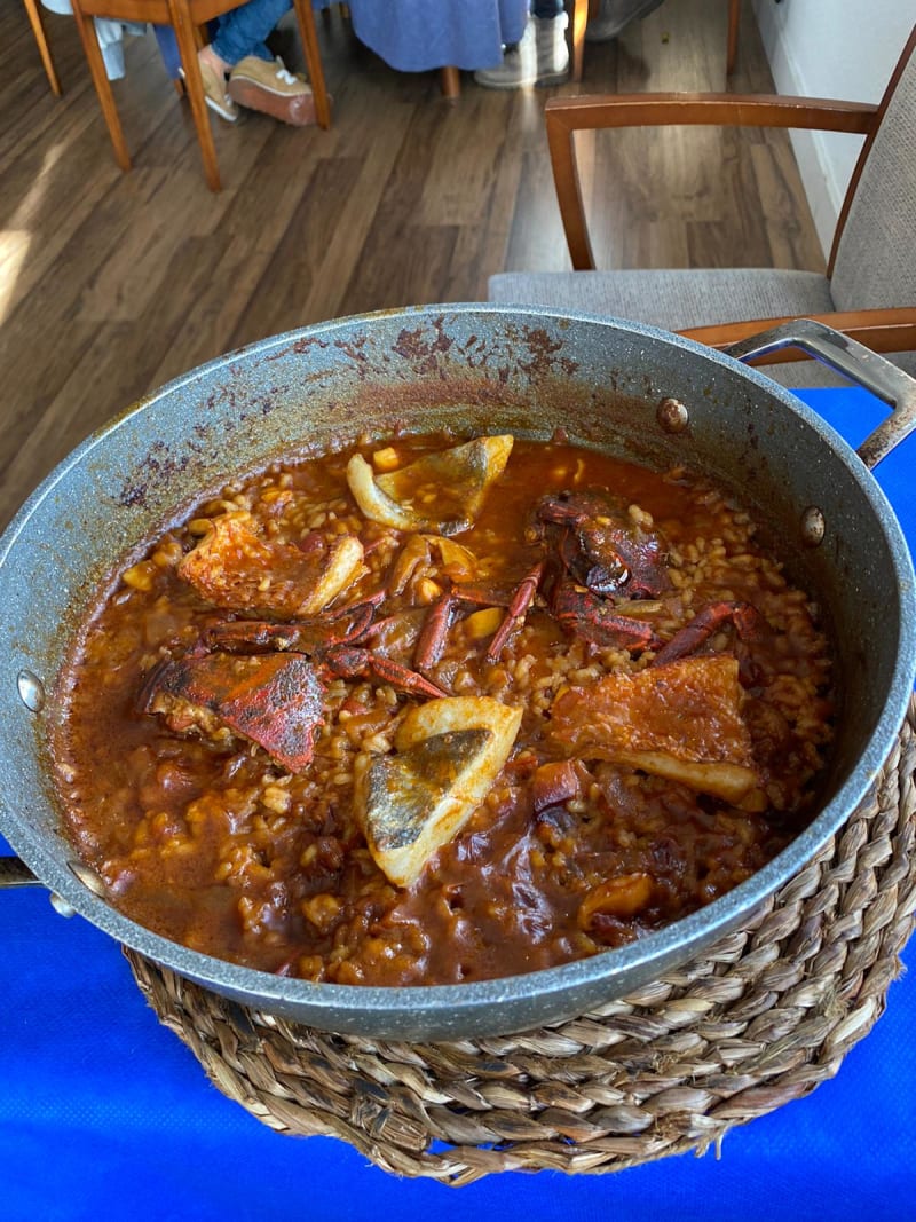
* **the white sneaker near column 531, row 56 measured width:** 0.4 ft
* **the gray chair cushion near column 681, row 302 depth estimate:** 6.0 ft
* **the white sneaker near column 531, row 56 depth from viewpoint:** 11.0 ft
